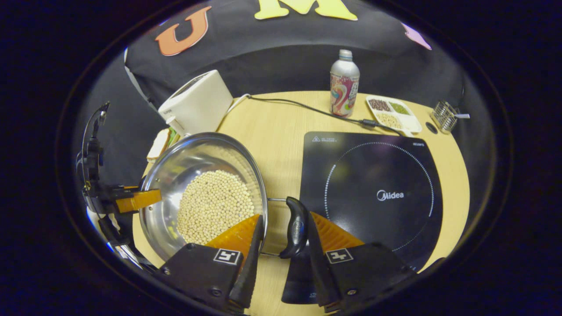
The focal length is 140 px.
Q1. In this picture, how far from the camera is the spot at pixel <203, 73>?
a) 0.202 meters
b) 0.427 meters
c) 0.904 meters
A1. b

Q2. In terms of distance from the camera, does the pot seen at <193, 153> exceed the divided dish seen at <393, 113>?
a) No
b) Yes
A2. a

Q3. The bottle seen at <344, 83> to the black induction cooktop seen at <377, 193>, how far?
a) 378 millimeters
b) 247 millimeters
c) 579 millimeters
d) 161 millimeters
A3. b

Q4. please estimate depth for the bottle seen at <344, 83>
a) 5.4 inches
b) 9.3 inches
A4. b

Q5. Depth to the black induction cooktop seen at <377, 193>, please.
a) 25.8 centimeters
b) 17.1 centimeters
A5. b

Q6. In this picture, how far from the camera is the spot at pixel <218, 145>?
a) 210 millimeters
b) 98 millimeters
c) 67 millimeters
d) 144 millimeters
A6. a

